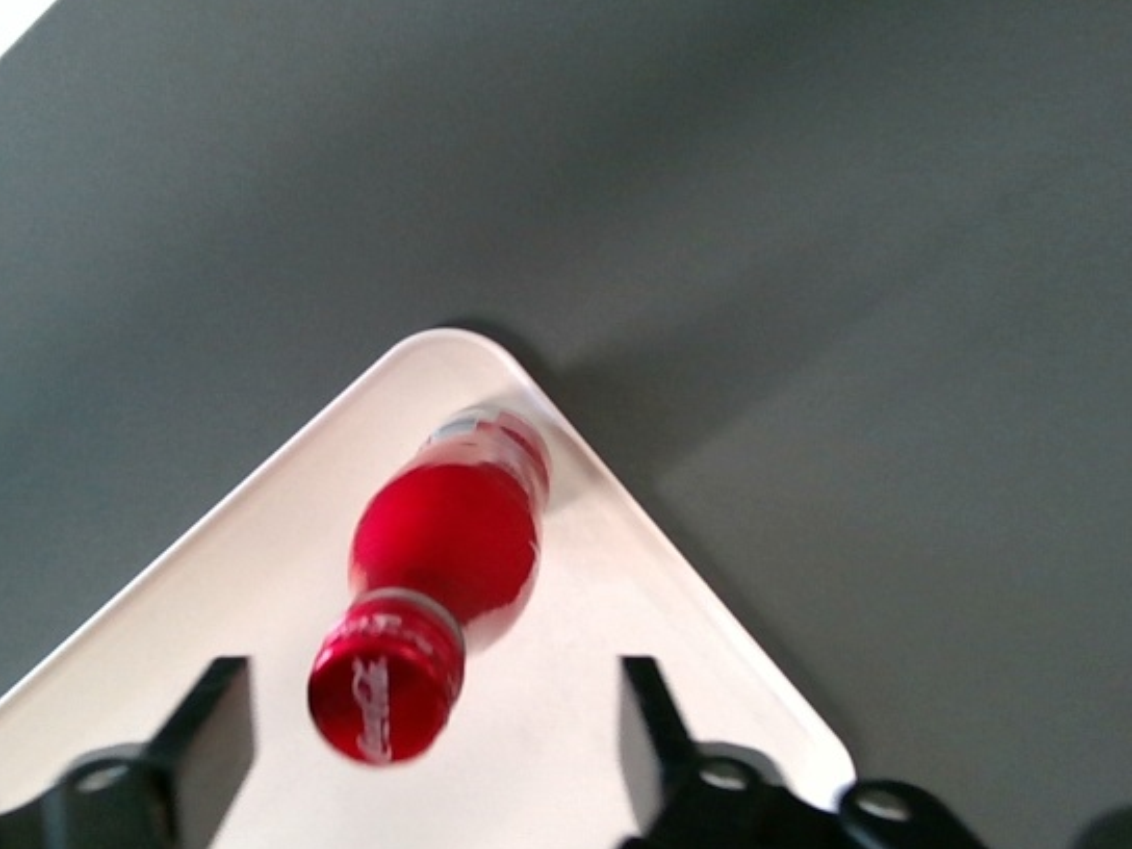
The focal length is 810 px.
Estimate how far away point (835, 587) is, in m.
0.31
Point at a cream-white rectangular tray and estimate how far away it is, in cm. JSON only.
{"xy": [510, 816], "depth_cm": 33.6}
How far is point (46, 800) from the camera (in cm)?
10.1
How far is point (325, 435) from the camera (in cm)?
31.8
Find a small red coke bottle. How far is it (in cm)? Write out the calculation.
Pixel: (446, 550)
Endpoints: (350, 560), (519, 612)
Span in pixels = √((519 − 350)² + (612 − 560)²) = 177 px
Real span ≈ 4.3 cm
Depth = focal length × real span ÷ span in pixels = 810 × 4.3 ÷ 177 = 19.7 cm
